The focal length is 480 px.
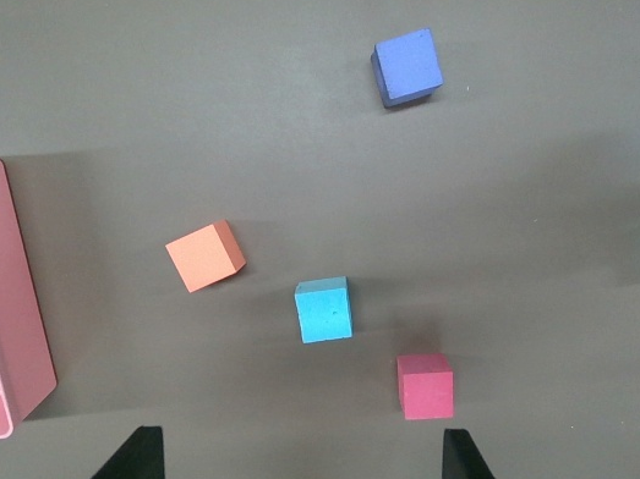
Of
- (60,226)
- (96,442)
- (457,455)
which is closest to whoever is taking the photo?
(457,455)

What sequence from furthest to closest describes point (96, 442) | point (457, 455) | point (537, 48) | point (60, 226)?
point (96, 442) > point (60, 226) > point (537, 48) > point (457, 455)

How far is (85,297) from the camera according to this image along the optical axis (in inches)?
23.86

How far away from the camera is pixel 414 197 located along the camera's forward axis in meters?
0.574

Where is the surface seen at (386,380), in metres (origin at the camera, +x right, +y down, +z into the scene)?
(0.086, 0.185, 0.609)

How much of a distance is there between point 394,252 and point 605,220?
0.860 feet

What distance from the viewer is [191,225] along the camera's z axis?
23.15 inches

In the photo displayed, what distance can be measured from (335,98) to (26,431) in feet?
1.964

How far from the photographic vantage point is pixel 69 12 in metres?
0.557

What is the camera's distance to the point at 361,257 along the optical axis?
58.7cm

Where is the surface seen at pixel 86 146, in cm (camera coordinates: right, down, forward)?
(-27.9, -11.1, 57.8)

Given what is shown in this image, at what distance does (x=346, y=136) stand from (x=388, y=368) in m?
0.298

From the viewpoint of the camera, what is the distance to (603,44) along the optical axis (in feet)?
1.777

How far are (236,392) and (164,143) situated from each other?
32.8 centimetres

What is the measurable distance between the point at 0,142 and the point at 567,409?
790mm

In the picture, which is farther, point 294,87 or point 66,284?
point 66,284

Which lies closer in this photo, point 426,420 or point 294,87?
point 294,87

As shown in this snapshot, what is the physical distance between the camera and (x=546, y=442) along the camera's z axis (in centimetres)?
61.5

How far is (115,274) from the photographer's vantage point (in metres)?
0.600

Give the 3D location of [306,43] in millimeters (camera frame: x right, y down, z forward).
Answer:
(-15, -225, 553)

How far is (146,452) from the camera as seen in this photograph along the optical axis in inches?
5.38

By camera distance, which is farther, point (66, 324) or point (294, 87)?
point (66, 324)

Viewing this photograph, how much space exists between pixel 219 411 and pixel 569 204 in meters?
0.518
